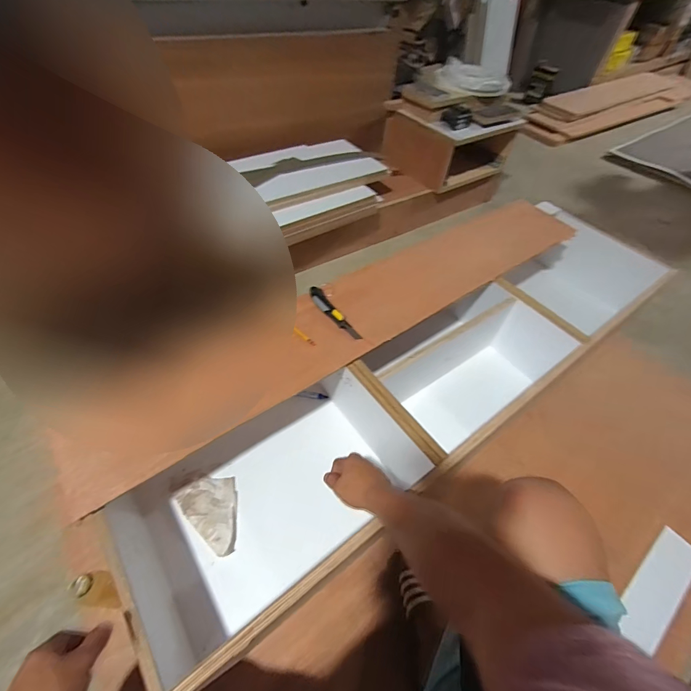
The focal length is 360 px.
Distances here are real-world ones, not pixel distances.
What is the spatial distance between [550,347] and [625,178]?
66.84 inches

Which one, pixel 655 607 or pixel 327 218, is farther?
pixel 327 218

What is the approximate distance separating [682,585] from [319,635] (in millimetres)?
798

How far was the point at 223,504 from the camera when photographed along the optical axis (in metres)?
0.78

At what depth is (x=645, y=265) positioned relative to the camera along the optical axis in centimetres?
114.7

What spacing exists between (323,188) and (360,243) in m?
0.30

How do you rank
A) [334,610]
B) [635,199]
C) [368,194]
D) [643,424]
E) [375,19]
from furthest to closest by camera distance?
1. [635,199]
2. [375,19]
3. [368,194]
4. [643,424]
5. [334,610]

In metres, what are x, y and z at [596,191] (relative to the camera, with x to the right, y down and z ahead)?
(1.462, -0.895, 2.075)

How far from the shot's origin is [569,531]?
37.1 centimetres

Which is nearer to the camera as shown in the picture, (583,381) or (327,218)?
(583,381)

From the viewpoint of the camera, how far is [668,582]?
2.594 ft

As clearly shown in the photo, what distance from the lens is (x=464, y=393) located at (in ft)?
3.46

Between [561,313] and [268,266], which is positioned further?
[561,313]

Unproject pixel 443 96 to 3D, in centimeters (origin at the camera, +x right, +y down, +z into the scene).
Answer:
(38.7, -98.0, 140.4)

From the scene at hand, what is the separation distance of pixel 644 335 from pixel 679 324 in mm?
261

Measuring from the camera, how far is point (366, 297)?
36.25 inches

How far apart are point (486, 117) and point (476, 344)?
1088 millimetres

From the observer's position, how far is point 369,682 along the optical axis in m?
0.65

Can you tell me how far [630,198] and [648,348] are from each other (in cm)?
137.3

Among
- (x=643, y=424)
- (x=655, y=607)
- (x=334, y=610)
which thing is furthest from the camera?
(x=643, y=424)

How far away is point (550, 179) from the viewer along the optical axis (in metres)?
2.17

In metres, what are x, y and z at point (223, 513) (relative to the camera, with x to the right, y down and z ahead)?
(-0.263, 0.363, 0.766)

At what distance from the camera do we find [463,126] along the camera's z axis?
144.1 centimetres
